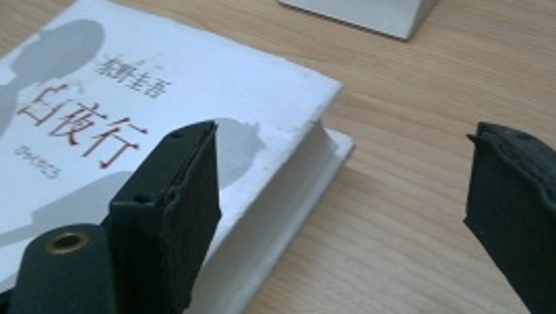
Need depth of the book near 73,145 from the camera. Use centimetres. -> 15.9cm
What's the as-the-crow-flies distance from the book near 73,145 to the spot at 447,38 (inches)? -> 6.6in
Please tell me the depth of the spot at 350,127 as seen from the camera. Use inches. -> 7.5in
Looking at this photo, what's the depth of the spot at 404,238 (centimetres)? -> 16.1cm
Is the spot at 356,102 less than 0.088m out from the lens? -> no
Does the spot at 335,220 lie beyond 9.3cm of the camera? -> yes
